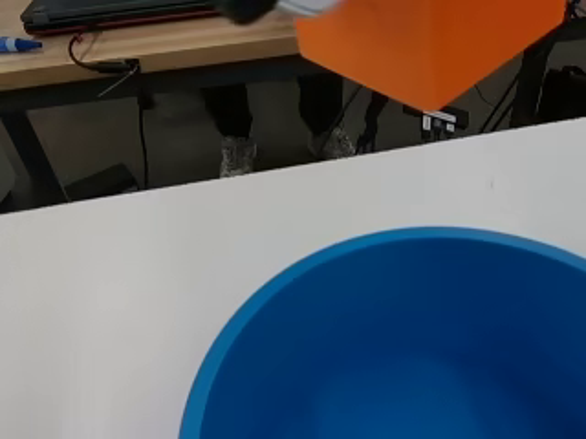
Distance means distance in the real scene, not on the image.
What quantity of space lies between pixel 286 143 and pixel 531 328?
5.549ft

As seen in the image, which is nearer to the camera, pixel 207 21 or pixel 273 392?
pixel 273 392

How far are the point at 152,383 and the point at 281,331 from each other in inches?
4.45

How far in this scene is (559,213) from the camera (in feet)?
1.13

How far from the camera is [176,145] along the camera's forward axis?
75.45 inches

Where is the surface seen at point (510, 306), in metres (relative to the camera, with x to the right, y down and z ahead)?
(0.084, 0.034, 0.219)

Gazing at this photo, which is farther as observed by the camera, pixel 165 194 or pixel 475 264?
pixel 165 194

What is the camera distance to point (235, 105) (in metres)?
1.69

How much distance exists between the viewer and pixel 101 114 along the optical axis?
2090 millimetres

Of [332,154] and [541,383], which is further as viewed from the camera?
[332,154]

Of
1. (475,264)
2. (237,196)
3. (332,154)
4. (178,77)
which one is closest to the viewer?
(475,264)

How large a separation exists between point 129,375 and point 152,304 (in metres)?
0.04

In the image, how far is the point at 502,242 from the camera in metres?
0.20

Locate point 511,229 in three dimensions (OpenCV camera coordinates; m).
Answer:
(0.131, 0.006, 0.339)

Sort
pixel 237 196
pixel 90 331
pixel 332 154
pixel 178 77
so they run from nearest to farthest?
pixel 90 331, pixel 237 196, pixel 178 77, pixel 332 154

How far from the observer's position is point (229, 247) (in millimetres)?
349

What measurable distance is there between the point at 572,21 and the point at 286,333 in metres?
0.87

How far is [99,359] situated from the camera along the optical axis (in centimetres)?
29.9

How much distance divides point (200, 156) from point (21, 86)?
1044mm

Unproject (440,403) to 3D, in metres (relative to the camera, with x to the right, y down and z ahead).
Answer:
(0.066, 0.084, 0.255)

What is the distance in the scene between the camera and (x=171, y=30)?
0.86 meters

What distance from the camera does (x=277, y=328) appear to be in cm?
20.3

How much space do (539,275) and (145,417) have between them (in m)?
0.19
